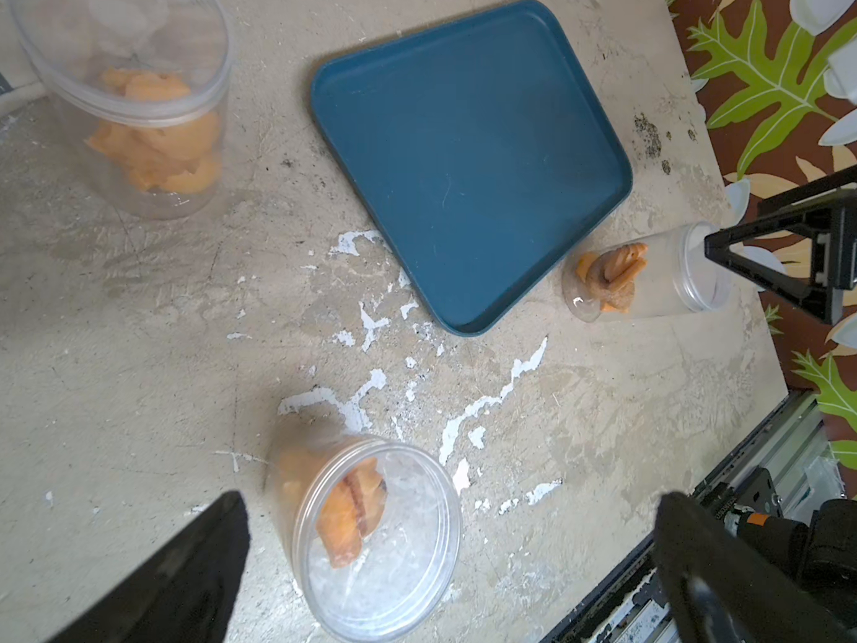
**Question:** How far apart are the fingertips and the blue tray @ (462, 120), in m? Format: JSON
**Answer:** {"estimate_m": 0.329}

